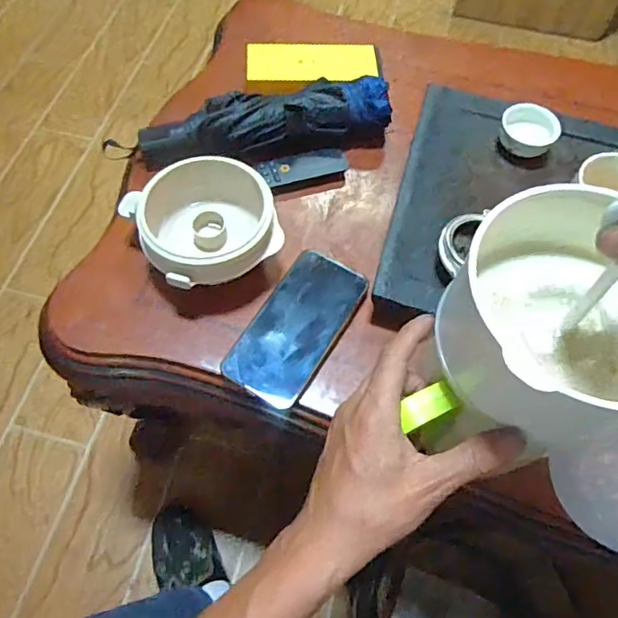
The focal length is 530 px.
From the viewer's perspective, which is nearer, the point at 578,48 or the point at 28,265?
the point at 28,265

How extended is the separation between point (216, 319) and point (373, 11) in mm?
1198

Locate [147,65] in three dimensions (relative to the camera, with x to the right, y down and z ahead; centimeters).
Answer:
(-39.6, -59.7, 129.3)

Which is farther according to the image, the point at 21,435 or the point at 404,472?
the point at 21,435

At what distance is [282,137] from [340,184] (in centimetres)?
8.0

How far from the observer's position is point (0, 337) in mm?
950

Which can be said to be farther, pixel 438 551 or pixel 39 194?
pixel 39 194

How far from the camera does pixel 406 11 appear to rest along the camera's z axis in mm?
1380

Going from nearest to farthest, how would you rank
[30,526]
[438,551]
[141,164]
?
[141,164]
[438,551]
[30,526]

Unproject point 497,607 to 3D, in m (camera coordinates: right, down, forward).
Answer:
(0.248, 0.395, 0.702)

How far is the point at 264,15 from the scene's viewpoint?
0.700 m

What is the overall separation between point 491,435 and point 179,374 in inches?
11.34

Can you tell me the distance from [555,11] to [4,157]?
1.427 m

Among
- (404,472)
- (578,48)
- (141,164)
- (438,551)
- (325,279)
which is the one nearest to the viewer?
(404,472)

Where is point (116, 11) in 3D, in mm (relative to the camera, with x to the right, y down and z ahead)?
(-501, -775, 1372)

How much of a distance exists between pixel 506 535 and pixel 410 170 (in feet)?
1.692

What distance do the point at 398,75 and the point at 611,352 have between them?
0.487 metres

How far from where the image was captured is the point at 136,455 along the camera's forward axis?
0.865 m

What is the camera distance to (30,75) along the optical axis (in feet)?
4.182

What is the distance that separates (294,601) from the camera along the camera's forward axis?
29.6cm

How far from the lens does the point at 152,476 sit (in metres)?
0.859

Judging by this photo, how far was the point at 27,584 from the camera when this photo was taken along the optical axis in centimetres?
79.8

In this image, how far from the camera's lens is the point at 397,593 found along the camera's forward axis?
0.706 meters
